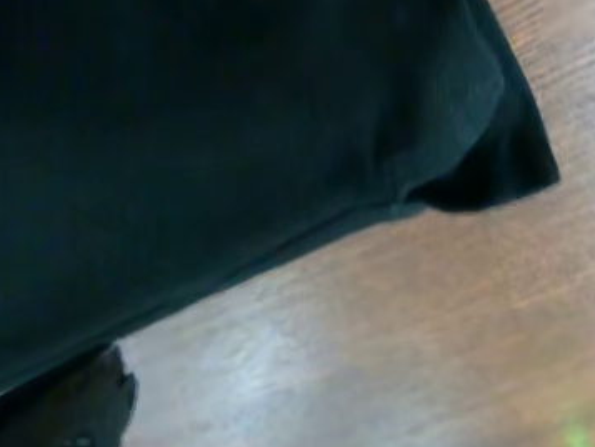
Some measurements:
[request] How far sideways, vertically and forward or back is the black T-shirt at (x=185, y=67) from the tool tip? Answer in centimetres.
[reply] 5.5 cm to the left, 3.5 cm up and 8.1 cm forward
